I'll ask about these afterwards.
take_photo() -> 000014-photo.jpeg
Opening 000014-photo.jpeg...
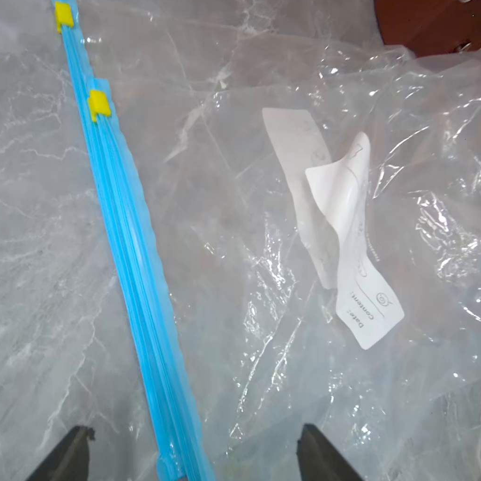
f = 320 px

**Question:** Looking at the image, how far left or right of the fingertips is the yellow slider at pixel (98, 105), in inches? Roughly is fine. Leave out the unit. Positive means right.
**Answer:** -2

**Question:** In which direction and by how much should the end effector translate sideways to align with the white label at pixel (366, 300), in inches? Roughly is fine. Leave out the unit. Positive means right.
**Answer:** 5

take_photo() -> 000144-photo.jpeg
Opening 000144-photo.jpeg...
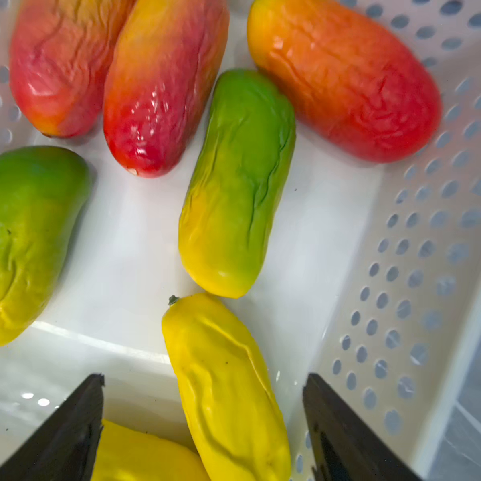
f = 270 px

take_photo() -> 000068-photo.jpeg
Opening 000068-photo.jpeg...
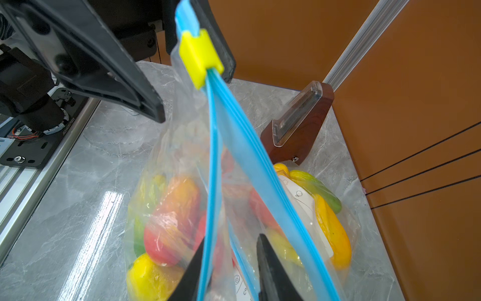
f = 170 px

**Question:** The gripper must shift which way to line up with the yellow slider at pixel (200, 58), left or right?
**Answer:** left

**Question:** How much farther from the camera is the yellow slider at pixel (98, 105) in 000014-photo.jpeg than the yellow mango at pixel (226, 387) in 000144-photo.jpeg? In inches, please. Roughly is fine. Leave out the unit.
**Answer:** 1

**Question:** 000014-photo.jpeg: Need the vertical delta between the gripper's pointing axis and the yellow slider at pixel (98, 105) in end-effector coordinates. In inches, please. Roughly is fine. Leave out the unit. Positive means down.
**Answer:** -3

